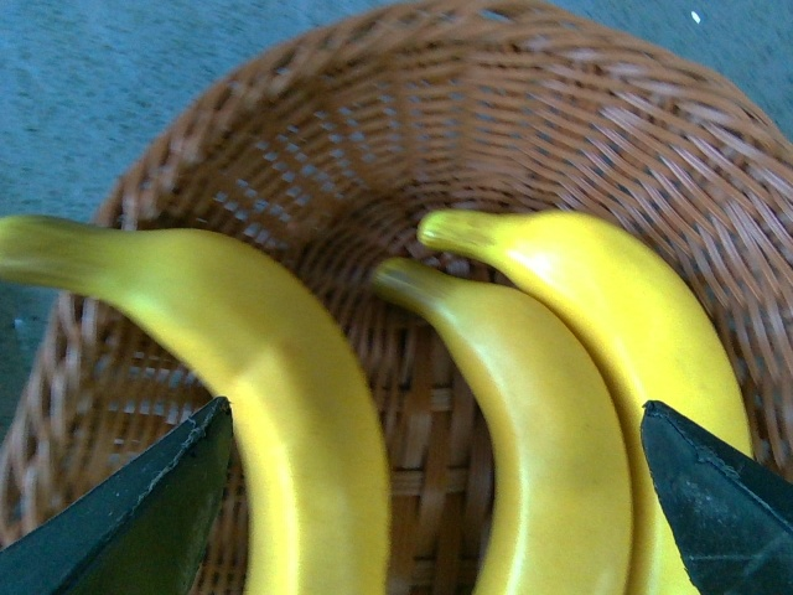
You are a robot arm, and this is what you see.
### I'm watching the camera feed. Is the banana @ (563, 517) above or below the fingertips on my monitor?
The banana @ (563, 517) appears below the fingertips in the picture.

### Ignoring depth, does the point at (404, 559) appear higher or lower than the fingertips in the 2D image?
In the 2D image, the point at (404, 559) appears lower than the fingertips.

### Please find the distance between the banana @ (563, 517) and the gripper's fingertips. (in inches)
I estimate 2.5 in.

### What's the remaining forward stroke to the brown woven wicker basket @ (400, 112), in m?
I'd say 0.103 m.

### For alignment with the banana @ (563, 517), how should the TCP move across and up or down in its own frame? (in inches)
It's 1.5 in to the right and 1.9 in down in the gripper's frame.

